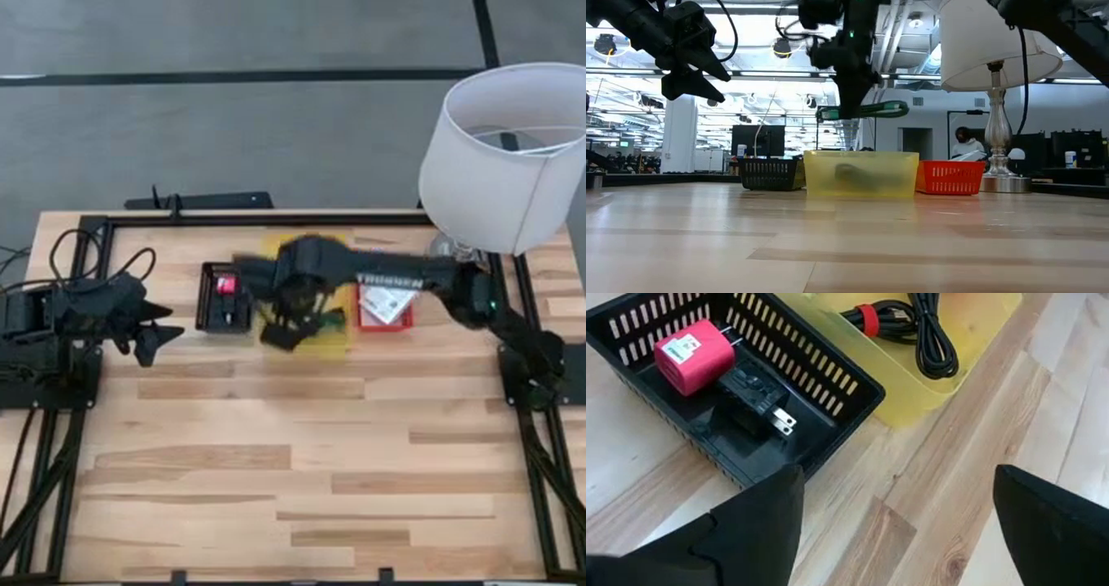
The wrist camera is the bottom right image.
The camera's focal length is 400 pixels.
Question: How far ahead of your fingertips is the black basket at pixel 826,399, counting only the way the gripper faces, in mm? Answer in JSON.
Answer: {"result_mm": 186}

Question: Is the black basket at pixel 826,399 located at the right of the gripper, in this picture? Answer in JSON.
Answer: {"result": false}

